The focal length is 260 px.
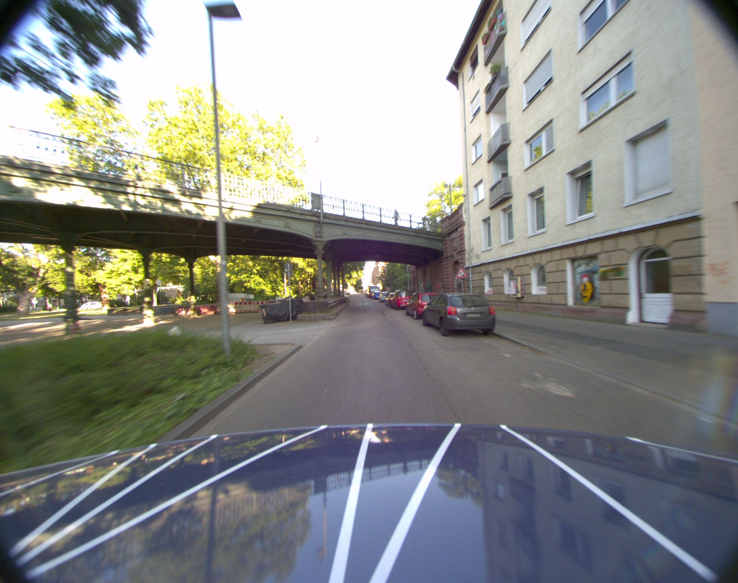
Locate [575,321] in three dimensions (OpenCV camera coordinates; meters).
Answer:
(7.88, 1.05, 9.96)

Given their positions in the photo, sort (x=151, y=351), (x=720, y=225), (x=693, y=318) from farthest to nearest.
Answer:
(x=693, y=318)
(x=720, y=225)
(x=151, y=351)

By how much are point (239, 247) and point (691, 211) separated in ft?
72.6

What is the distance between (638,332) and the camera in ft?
25.3

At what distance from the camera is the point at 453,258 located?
22.0 meters

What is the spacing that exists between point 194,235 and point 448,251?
61.5ft

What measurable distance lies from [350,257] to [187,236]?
13.6m

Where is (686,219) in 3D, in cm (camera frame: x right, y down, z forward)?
(802, -190, 657)

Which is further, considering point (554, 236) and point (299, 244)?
point (299, 244)

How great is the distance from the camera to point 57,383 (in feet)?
9.35

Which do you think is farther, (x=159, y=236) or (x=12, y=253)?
(x=12, y=253)

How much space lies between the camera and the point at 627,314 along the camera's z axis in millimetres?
8176

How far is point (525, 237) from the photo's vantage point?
1276 centimetres

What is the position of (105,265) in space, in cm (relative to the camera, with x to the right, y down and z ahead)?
(-4472, -491, 4378)

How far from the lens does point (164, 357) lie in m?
5.10

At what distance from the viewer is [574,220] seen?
10178 millimetres

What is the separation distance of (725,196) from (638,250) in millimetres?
2039

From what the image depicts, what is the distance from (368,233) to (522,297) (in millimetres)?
10422

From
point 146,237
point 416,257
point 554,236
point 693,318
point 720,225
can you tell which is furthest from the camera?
point 416,257

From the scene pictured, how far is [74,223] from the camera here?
12.0 m

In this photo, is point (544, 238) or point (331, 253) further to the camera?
point (331, 253)

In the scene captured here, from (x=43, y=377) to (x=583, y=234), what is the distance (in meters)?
14.1

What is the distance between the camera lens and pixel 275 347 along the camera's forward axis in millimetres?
8184
